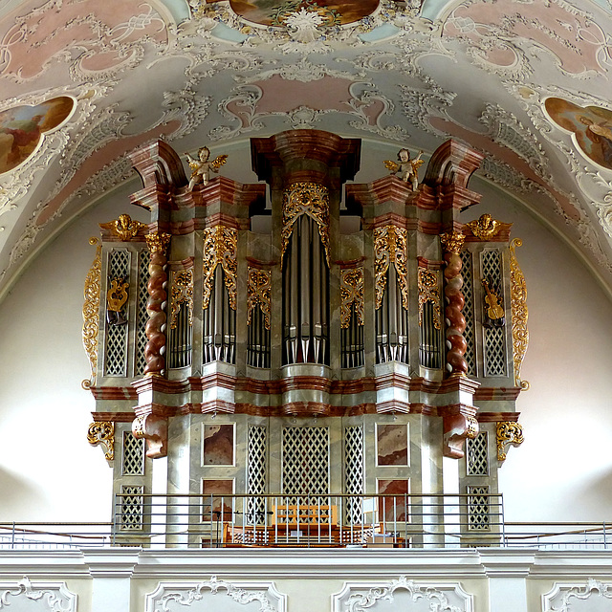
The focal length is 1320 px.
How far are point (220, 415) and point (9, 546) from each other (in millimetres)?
4446

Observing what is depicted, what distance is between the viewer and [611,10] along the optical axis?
55.1ft

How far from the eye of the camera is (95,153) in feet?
71.9

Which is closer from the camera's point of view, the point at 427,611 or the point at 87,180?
the point at 427,611

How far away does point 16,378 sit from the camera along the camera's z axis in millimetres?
22172

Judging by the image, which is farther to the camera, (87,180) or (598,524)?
(87,180)

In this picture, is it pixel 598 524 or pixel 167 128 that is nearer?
pixel 598 524

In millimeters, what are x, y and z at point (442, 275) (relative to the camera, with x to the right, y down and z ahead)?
(2159, -477, 20906)

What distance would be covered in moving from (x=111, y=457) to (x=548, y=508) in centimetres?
707

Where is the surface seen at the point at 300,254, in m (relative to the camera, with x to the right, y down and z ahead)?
(-0.08, -0.80, 20.64)

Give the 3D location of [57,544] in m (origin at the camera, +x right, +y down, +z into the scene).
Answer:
(-3.66, 3.52, 19.47)

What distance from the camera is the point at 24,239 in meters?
21.9

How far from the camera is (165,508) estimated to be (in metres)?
19.7

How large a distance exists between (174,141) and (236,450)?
243 inches

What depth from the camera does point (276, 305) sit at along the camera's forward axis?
20594 millimetres

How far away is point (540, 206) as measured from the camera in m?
22.7

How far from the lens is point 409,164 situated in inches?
832

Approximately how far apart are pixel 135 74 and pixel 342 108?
4.03 m

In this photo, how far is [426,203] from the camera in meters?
21.2

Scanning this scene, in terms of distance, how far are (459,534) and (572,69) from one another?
6715 millimetres

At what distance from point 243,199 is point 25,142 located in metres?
3.50
